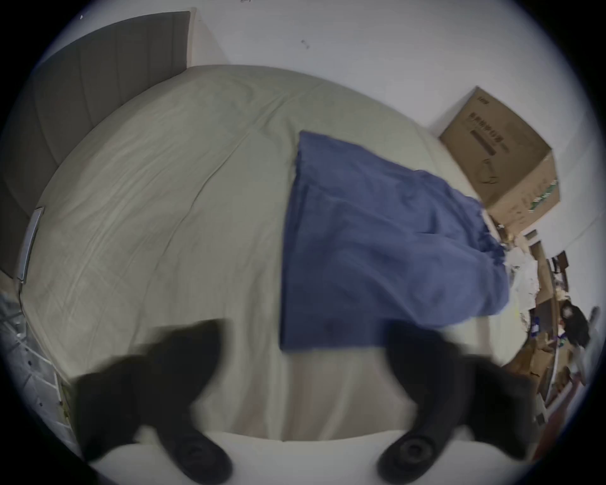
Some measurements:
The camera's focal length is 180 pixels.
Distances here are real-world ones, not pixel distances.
The estimated distance from the spot at (308, 315) to the spot at (300, 353) is 1.4 inches.
Looking through the camera, the spot at (192, 179) is about 7.3 inches away.
The estimated depth of the spot at (360, 214) from the camera is 8.9 inches.
